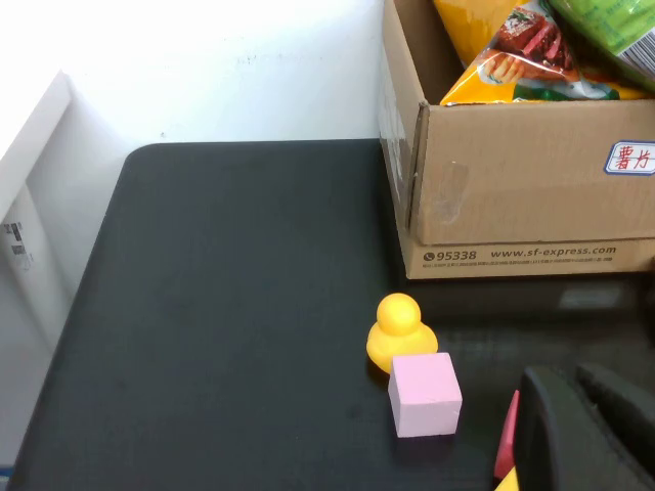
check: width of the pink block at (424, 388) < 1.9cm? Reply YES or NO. NO.
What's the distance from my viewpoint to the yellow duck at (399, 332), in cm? 40cm.
